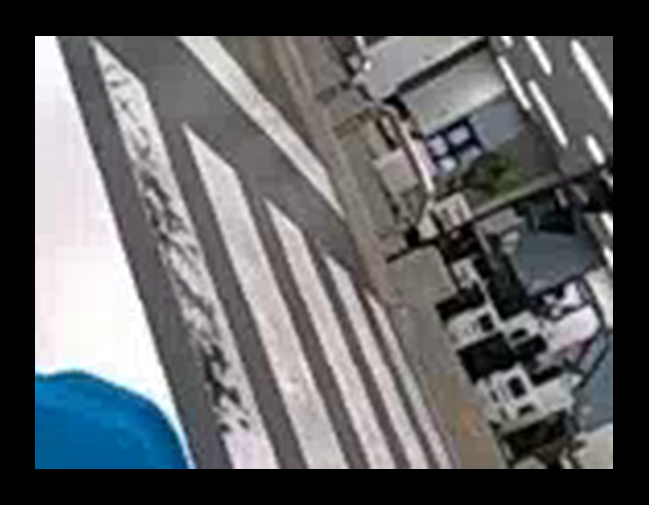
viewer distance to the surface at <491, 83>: 7.61 meters.
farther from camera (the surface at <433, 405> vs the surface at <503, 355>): The surface at <503, 355>.
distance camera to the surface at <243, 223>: 4.19 meters.
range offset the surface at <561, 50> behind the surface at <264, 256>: 3.17 meters.
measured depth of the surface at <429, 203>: 7.78 meters.
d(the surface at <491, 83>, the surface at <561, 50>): 0.60 meters.
